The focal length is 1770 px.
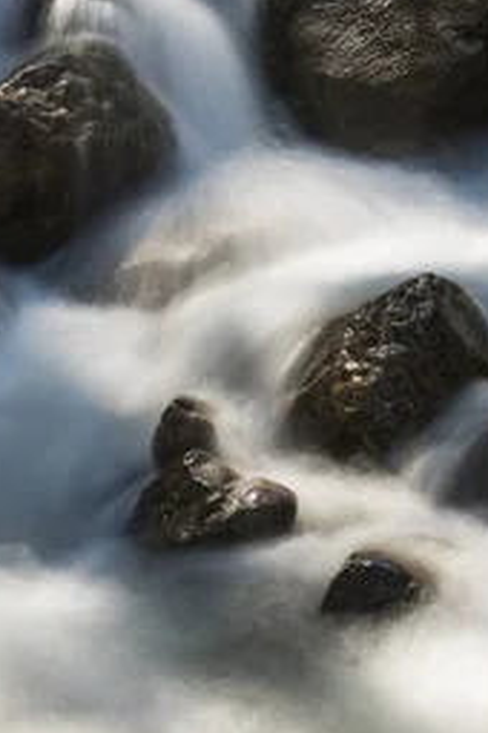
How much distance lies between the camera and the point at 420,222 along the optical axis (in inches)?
309

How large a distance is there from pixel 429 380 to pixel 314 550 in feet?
2.88

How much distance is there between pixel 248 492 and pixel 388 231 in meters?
2.49

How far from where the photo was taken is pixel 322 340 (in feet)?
20.9

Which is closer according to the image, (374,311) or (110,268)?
(374,311)

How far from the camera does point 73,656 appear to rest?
16.4 ft

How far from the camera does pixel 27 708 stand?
4.63m

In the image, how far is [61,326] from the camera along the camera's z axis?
23.8 feet

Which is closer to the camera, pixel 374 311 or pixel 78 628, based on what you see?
pixel 78 628

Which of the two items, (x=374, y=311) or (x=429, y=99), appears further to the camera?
(x=429, y=99)

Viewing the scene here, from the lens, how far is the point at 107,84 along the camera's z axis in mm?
7971

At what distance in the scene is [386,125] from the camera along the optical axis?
8.34 meters

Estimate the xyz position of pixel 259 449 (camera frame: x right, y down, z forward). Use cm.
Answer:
(6, 29, 616)

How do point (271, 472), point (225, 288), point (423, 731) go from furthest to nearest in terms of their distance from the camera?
point (225, 288) > point (271, 472) > point (423, 731)

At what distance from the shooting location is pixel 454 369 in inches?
239

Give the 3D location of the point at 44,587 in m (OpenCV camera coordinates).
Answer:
(-0.61, 0.68, 5.48)

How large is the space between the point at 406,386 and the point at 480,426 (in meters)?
0.29

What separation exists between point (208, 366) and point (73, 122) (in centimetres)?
162

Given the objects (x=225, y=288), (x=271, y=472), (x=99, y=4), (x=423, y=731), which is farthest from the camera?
(x=99, y=4)

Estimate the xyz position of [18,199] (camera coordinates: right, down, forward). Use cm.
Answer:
(-96, -71, 762)

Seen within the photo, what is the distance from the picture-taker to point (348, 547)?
18.0ft

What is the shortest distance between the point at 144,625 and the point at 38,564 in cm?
63

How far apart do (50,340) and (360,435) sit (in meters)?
1.71
